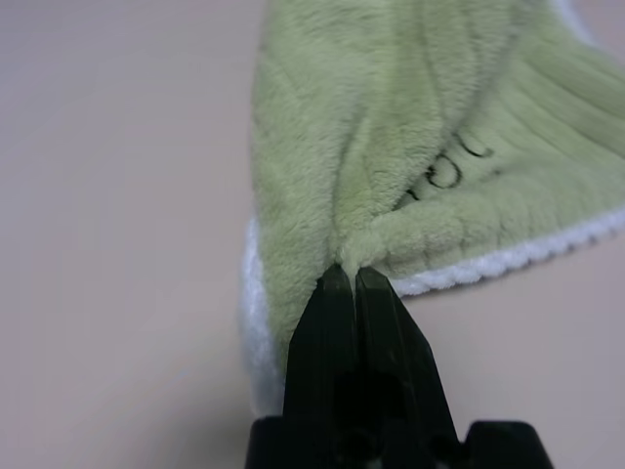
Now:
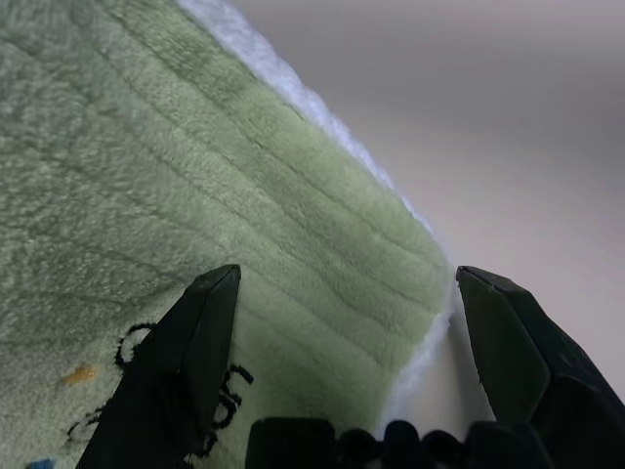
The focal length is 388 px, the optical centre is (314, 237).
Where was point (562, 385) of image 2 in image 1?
on the gripper
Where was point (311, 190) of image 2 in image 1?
out of view
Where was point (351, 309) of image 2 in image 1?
out of view
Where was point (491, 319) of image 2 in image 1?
on the gripper
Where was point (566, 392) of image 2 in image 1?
on the gripper
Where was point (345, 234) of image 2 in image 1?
out of view
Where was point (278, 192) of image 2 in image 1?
out of view
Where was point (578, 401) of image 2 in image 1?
on the gripper
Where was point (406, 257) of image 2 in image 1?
out of view
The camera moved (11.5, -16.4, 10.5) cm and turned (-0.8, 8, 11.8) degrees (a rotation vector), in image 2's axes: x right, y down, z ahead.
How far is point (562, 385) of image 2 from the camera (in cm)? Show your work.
In image 1: it moves with the camera, so can't triangulate
Estimated depth ~ 7.4 cm
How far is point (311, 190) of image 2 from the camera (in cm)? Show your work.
In image 1: out of view, so can't triangulate
Estimated depth ~ 13.6 cm
